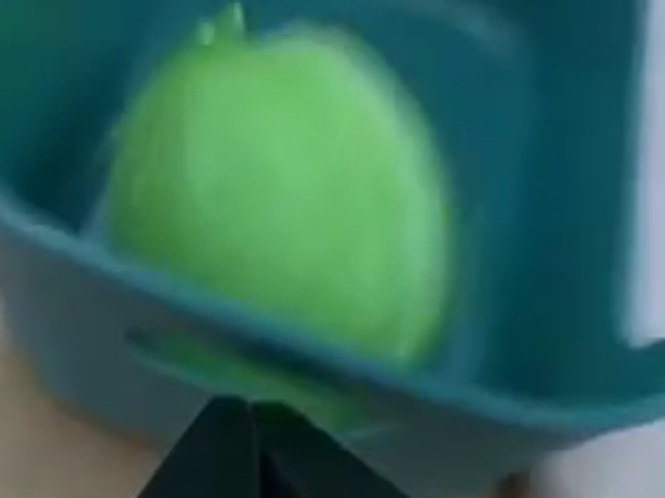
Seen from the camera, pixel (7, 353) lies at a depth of 0.147 meters.
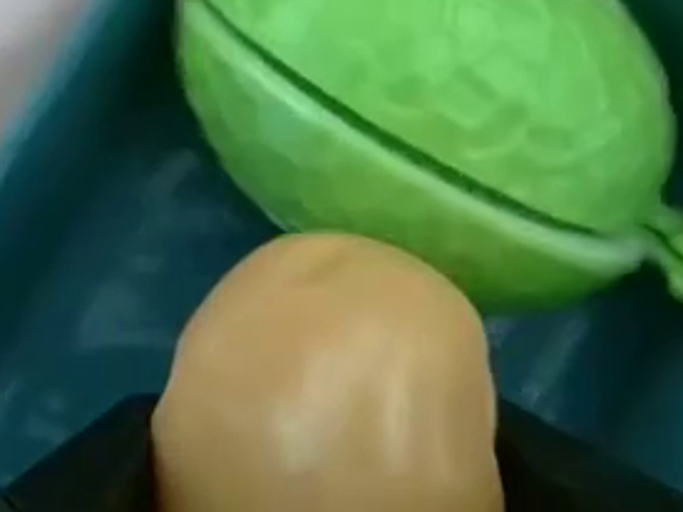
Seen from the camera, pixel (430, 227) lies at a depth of 0.100 meters.
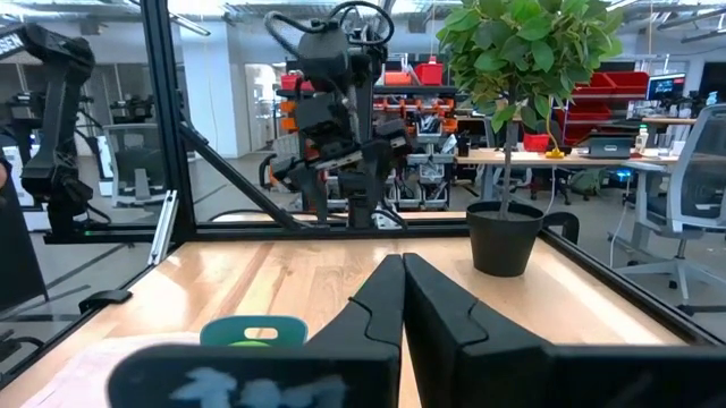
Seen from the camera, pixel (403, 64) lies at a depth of 2.340 meters.
